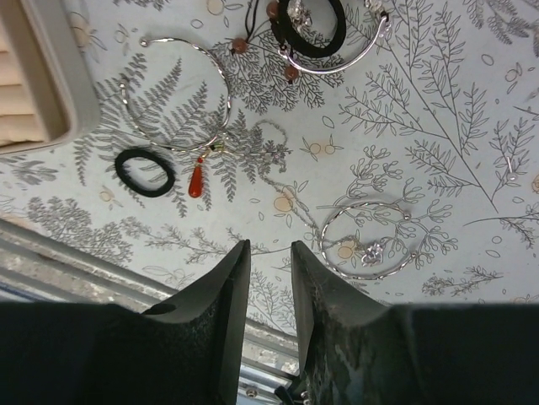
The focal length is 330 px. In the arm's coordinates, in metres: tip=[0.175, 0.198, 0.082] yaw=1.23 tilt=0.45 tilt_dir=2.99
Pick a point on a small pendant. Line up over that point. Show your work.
Small pendant: pixel (197, 181)
Spot straight below the gripper: (282, 186)
Gap right in the image ≈ -0.054 m
Gap up in the image ≈ 0.004 m
Image right, in the arm's axes = (cos(yaw), sin(yaw)) = (cos(1.23), sin(1.23)) = (0.334, 0.942)
Image up, in the arm's axes = (-sin(yaw), cos(yaw)) = (-0.942, 0.334)
Move = gap right × image right + gap up × image up = -0.054 × (0.334, 0.942) + 0.004 × (-0.942, 0.334) = (-0.022, -0.050) m
Target = tip + move = (0.175, 0.198) + (-0.022, -0.050) = (0.153, 0.148) m
Length of the move = √((-0.022)² + (-0.050)²) = 0.055 m
Lined up before the move (within 0.02 m)? 0.055 ≥ 0.02, so no
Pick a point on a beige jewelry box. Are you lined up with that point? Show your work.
Beige jewelry box: pixel (49, 105)
Spot straight below the gripper: (282, 186)
Gap right in the image ≈ -0.128 m
Gap up in the image ≈ 0.054 m
Image right, in the arm's axes = (cos(yaw), sin(yaw)) = (cos(1.23), sin(1.23)) = (0.334, 0.942)
Image up, in the arm's axes = (-sin(yaw), cos(yaw)) = (-0.942, 0.334)
Move = gap right × image right + gap up × image up = -0.128 × (0.334, 0.942) + 0.054 × (-0.942, 0.334) = (-0.094, -0.103) m
Target = tip + move = (0.175, 0.198) + (-0.094, -0.103) = (0.081, 0.095) m
Length of the move = √((-0.094)² + (-0.103)²) = 0.139 m
Lined up (within 0.02 m)? 0.139 ≥ 0.02, so no
